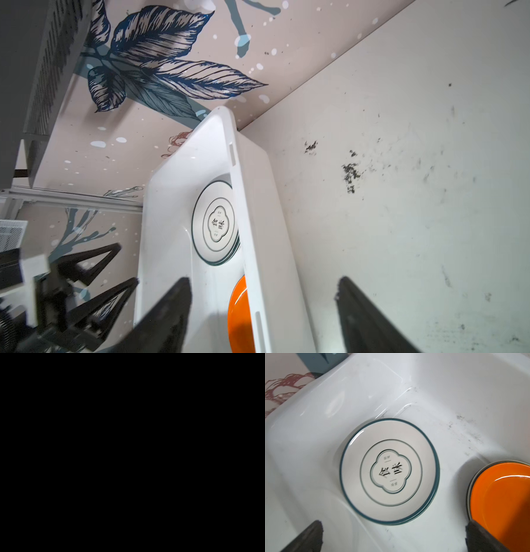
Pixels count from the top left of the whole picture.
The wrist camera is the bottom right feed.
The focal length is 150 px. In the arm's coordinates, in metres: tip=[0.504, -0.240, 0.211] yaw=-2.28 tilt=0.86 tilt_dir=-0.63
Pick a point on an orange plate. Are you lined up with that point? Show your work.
Orange plate: pixel (525, 514)
Where the gripper would land if lowered vertically: (401, 514)
Error right in the picture ≈ 0.210 m
Error up in the picture ≈ -0.002 m
Picture right, in the arm's axes = (cos(yaw), sin(yaw)) = (cos(-2.28), sin(-2.28)) = (-0.651, -0.759)
Picture up, in the arm's axes = (-sin(yaw), cos(yaw)) = (0.759, -0.651)
Move = error right × picture right + error up × picture up = 0.210 × (-0.651, -0.759) + (-0.002) × (0.759, -0.651) = (-0.138, -0.158) m
Goal = tip + move = (0.504, -0.240) + (-0.138, -0.158) = (0.366, -0.398) m
Length of the move = √((-0.138)² + (-0.158)²) = 0.210 m
Lined up (within 0.02 m)? 0.210 ≥ 0.02, so no
